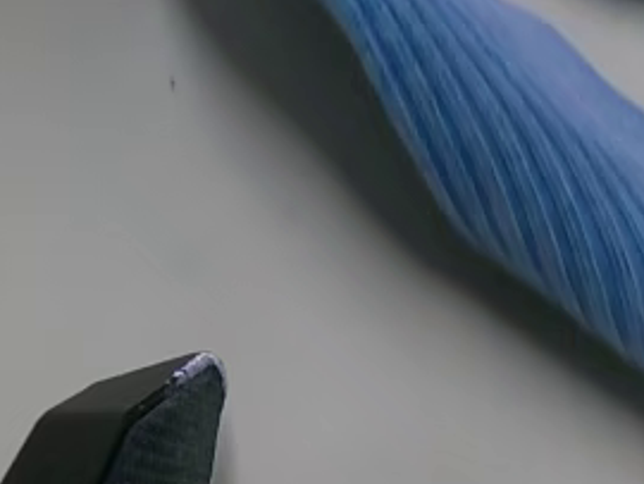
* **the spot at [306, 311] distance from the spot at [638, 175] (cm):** 5.4
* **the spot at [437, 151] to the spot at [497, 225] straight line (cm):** 1.4
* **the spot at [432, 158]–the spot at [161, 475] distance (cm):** 6.8
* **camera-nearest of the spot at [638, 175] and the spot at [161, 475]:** spot at [161, 475]
